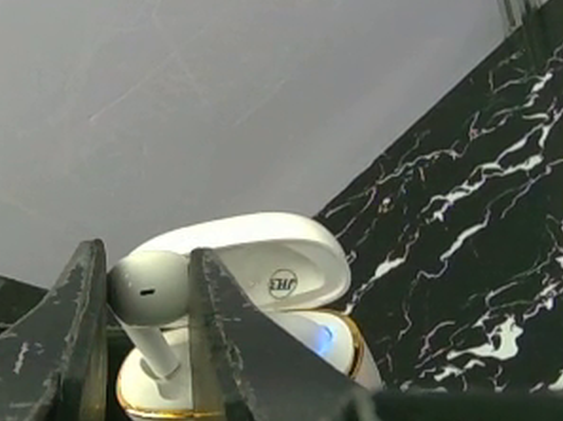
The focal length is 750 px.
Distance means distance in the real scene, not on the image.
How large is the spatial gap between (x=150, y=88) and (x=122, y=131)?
4.7 cm

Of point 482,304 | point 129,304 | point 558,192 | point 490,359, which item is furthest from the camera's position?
point 558,192

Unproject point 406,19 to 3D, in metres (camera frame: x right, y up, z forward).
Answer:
(0.131, 0.204, 0.814)

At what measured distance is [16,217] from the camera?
62.0cm

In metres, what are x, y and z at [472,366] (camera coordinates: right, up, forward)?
(0.137, -0.114, 0.579)

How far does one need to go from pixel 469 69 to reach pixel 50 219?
0.489m

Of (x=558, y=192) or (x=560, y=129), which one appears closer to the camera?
(x=558, y=192)

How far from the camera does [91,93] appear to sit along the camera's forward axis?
24.55 inches

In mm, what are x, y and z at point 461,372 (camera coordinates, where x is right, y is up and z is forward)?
(129, -118, 580)

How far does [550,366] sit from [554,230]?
0.130 m

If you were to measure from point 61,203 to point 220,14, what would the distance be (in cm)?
22.6

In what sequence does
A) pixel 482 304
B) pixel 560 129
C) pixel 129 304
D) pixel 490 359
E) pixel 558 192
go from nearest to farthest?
pixel 129 304, pixel 490 359, pixel 482 304, pixel 558 192, pixel 560 129

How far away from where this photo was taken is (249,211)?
0.771m

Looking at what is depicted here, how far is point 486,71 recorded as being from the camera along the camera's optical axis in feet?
2.716

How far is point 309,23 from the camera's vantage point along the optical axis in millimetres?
740

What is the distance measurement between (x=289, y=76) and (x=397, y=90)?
0.150 meters

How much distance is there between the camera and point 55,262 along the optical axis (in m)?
0.657

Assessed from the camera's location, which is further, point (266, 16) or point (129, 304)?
point (266, 16)

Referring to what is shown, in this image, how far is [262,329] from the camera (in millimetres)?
102

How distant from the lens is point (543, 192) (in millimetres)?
676

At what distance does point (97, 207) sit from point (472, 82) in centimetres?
42.2

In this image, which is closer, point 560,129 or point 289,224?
point 289,224

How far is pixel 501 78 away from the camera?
0.810m
